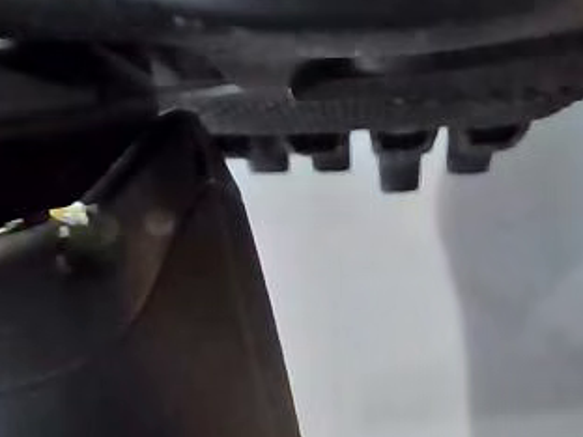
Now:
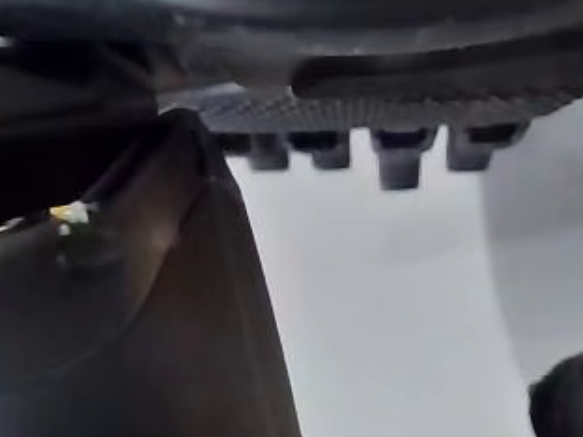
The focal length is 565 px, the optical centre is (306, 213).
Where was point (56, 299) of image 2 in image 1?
on the gripper
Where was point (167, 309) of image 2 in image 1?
on the gripper
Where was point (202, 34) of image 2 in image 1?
on the gripper
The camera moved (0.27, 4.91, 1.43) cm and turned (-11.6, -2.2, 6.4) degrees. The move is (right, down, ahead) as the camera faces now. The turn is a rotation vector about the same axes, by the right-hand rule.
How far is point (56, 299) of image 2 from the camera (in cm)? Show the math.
Same point in image 1: it moves with the camera, so can't triangulate
Depth by eye: about 6.0 cm
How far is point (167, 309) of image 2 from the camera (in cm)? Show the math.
Same point in image 1: it moves with the camera, so can't triangulate
Depth by eye: about 6.8 cm
